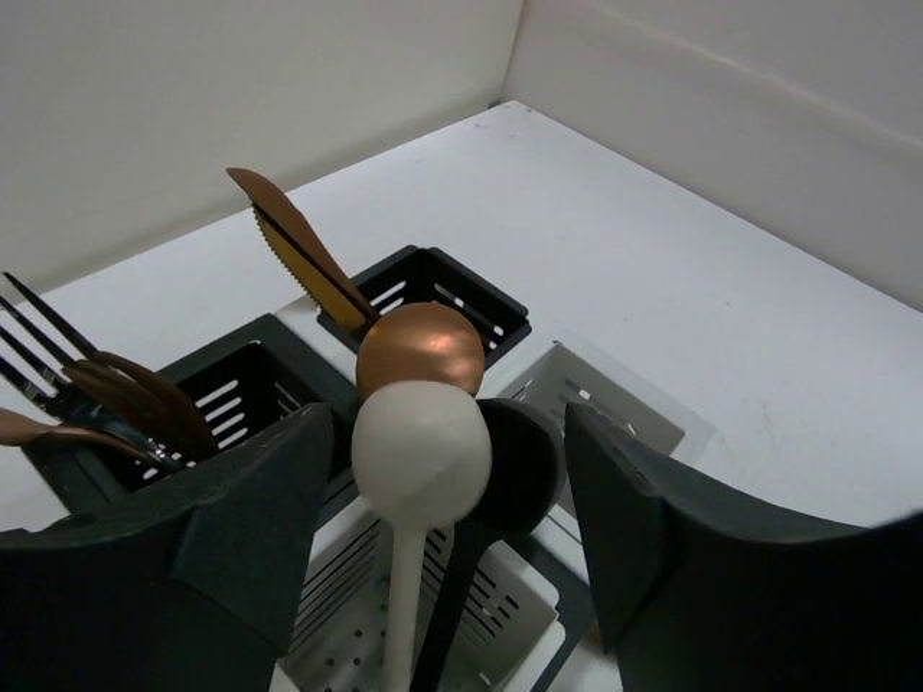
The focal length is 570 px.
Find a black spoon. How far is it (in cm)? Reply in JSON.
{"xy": [518, 464], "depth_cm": 19.5}
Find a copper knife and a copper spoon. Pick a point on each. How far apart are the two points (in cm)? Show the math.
Copper knife: pixel (294, 238), depth ≈ 25.0 cm
Copper spoon: pixel (420, 349), depth ≈ 21.4 cm
Offset in the image plane ≈ 7.7 cm
Depth offset = 25.0 − 21.4 = 3.6 cm
Total distance = √(offset in the image plane² + depth offset²) = √(7.7² + 3.6²) = 8.5 cm
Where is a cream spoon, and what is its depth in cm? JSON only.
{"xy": [420, 450], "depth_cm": 17.6}
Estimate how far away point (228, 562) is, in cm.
8.7
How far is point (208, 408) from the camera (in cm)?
24.9
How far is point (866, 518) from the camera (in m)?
0.410
